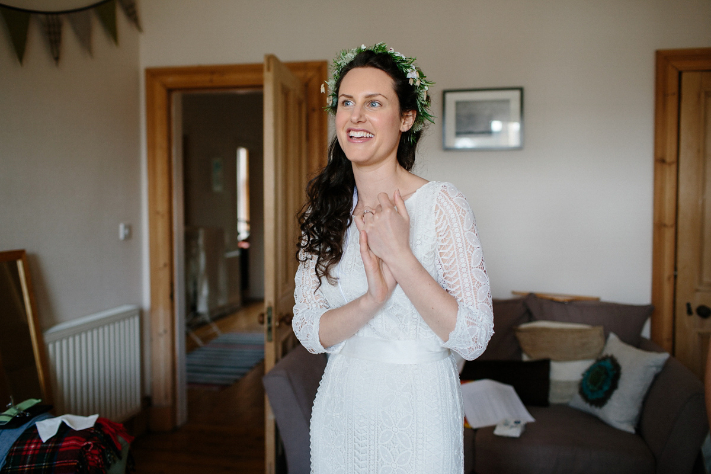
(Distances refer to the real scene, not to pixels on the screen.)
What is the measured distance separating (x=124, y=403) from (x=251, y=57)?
7.36 ft

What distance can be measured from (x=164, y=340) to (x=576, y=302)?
101 inches

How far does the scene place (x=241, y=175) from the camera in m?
7.27

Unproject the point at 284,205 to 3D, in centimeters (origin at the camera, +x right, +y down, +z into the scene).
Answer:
(-37, -16, 256)

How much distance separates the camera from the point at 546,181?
9.41 feet

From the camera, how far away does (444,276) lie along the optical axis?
1073 millimetres

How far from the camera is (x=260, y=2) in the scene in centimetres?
301

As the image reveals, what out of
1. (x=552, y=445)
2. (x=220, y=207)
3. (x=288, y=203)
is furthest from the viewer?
(x=220, y=207)

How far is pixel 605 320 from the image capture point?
265 centimetres

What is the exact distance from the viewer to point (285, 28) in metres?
3.00

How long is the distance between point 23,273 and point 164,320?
3.59ft

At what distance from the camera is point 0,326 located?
6.77 feet

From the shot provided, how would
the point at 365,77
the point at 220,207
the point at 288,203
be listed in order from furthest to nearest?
the point at 220,207, the point at 288,203, the point at 365,77

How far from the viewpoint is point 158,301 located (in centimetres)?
318

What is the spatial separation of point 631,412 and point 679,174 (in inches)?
54.3

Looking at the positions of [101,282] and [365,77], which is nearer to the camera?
[365,77]

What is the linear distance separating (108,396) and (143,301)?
26.4 inches

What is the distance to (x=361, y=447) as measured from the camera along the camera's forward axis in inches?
45.1

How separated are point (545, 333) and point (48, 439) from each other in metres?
2.28

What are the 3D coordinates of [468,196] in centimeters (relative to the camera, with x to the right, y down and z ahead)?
(69, -25, 293)

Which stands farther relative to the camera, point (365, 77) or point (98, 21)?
point (98, 21)

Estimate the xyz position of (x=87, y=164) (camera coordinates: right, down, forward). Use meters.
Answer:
(-1.49, -0.40, 2.70)

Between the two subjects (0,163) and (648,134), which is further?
(648,134)
